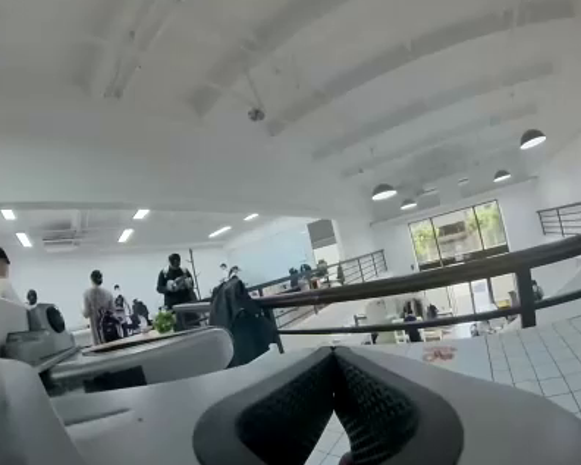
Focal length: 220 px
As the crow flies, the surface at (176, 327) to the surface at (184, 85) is 2.70 m.
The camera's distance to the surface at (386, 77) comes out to 2.68 m.
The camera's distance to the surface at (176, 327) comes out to 1.94 m.
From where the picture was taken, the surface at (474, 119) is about 3.22 m away.
